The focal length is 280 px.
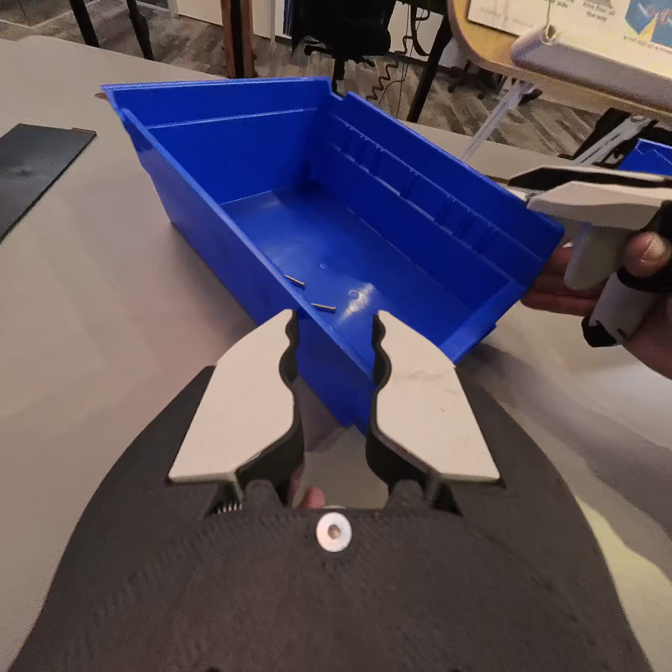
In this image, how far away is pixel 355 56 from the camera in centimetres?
166.1

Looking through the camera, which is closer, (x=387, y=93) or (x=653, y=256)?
(x=653, y=256)

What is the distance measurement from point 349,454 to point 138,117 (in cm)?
29.1

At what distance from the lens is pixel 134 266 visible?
0.797 feet

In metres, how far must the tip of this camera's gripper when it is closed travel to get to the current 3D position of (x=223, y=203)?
0.239

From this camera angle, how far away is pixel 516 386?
0.829 feet

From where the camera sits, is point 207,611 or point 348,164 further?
point 348,164

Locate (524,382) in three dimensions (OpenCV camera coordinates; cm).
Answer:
(17.1, 4.3, 25.7)

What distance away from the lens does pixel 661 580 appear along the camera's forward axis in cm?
18.7

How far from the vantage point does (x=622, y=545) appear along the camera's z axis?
19.5 cm

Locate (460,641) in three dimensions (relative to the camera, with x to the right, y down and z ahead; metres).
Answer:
(0.017, 0.042, 0.038)

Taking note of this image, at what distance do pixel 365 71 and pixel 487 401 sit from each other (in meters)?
4.087

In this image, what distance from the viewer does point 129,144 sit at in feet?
1.103

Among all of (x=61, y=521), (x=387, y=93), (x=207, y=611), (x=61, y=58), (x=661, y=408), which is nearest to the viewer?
(x=207, y=611)

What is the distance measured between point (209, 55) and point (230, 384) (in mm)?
3465

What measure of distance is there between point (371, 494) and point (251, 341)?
138 mm

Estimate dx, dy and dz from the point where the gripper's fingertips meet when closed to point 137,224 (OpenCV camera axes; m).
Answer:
(-0.191, -0.097, 0.127)

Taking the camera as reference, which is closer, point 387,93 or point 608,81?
point 608,81

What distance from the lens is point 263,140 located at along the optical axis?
0.943 ft

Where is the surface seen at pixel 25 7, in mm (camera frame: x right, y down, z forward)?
(-2386, -2526, 2166)

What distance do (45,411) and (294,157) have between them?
0.322 meters

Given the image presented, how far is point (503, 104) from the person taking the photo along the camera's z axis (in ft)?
0.964

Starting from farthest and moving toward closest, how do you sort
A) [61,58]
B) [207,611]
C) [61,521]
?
[61,58]
[61,521]
[207,611]

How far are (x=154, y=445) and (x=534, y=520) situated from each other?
0.083 metres

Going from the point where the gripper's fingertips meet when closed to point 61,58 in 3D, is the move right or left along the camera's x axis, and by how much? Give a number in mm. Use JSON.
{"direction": "left", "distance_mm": 412}

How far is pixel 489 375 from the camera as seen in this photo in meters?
0.253

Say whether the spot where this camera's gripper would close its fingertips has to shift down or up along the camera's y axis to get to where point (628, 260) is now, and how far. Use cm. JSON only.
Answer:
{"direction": "up", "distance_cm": 3.3}
